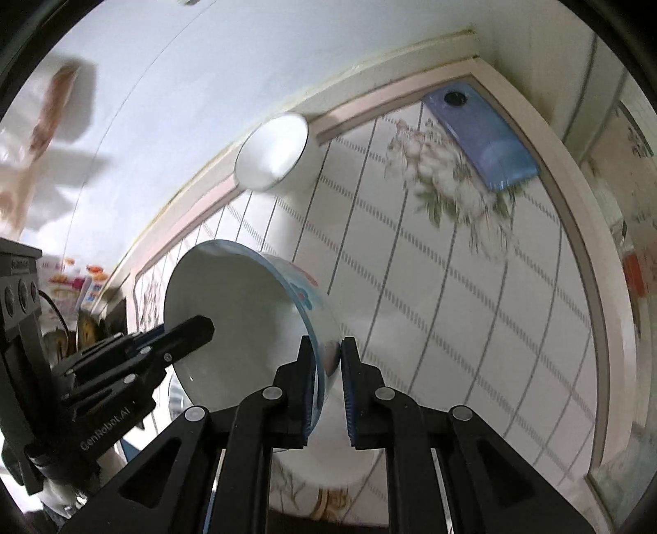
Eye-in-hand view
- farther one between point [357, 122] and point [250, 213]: Point [250, 213].
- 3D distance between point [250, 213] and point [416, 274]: 23.7cm.
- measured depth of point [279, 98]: 27.0cm.
